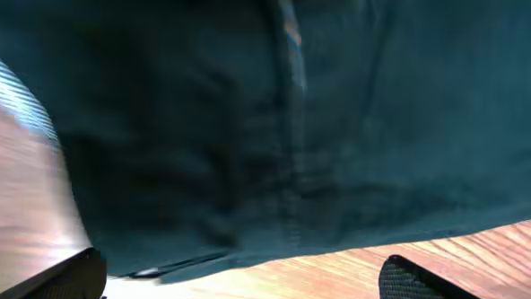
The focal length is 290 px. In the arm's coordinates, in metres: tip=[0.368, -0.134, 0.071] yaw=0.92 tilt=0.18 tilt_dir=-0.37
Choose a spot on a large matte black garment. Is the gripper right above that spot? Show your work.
Large matte black garment: at (282, 129)
Spot straight below the gripper: (236, 136)
Offset right in the picture: about 0.025 m
Offset up in the picture: about 0.004 m
Picture right, in the arm's axes = (cos(yaw), sin(yaw)) = (cos(0.92), sin(0.92)) = (0.606, 0.796)
Picture up, in the arm's axes = (-sin(yaw), cos(yaw)) = (-0.796, 0.606)
Move = offset right * picture right + offset up * picture up = 0.025 * (0.606, 0.796) + 0.004 * (-0.796, 0.606) = (0.012, 0.022) m
Target = tip + move = (0.368, -0.134) + (0.012, 0.022) = (0.380, -0.112) m
Distance to move = sqrt(0.012^2 + 0.022^2) = 0.025 m
Lined up (within 0.02 m)? 0.025 >= 0.02, so no
